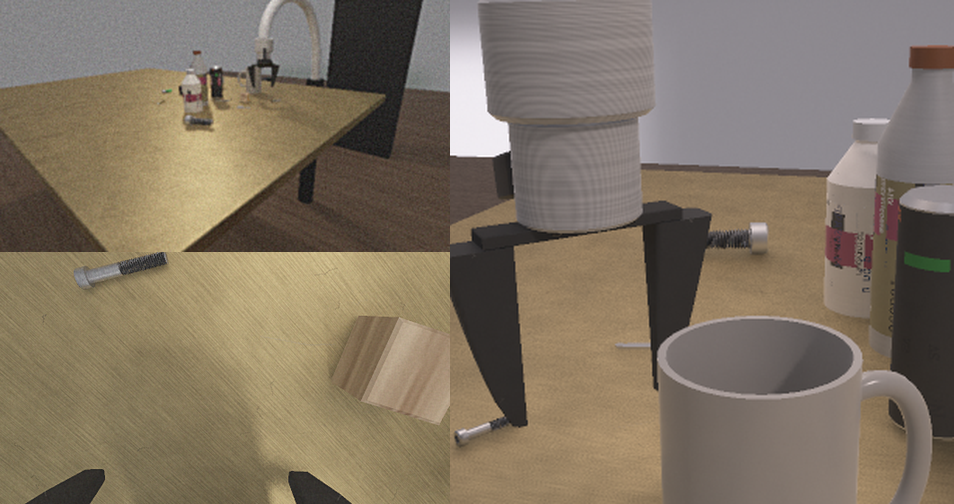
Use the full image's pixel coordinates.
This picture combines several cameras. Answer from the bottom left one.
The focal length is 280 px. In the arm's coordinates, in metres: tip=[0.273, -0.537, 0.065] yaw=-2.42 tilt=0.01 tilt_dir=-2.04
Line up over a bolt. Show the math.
Bolt: at (118, 269)
Where the gripper would land: (203, 428)
Offset right in the image ~ -0.035 m
Offset up in the image ~ 0.076 m
Image right, in the arm's axes = (cos(yaw), sin(yaw)) = (cos(-2.42), sin(-2.42)) = (-0.751, -0.661)
Image up, in the arm's axes = (-sin(yaw), cos(yaw)) = (0.661, -0.751)
Move = offset right * image right + offset up * image up = -0.035 * (-0.751, -0.661) + 0.076 * (0.661, -0.751) = (0.077, -0.034) m
Goal = tip + move = (0.273, -0.537) + (0.077, -0.034) = (0.350, -0.571) m
Distance to move = sqrt(0.077**2 + (-0.034)**2) = 0.084 m
Lined up to begin with (within 0.02 m)? 0.084 >= 0.02, so no
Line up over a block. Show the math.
Block: at (404, 366)
Where the gripper would land: (203, 428)
Offset right in the image ~ 0.077 m
Offset up in the image ~ 0.040 m
Image right, in the arm's axes = (cos(yaw), sin(yaw)) = (cos(-2.42), sin(-2.42)) = (-0.751, -0.661)
Image up, in the arm's axes = (-sin(yaw), cos(yaw)) = (0.661, -0.751)
Move = offset right * image right + offset up * image up = 0.077 * (-0.751, -0.661) + 0.040 * (0.661, -0.751) = (-0.031, -0.081) m
Goal = tip + move = (0.273, -0.537) + (-0.031, -0.081) = (0.242, -0.618) m
Distance to move = sqrt((-0.031)**2 + (-0.081)**2) = 0.087 m
Lined up to begin with (within 0.02 m)? 0.087 >= 0.02, so no
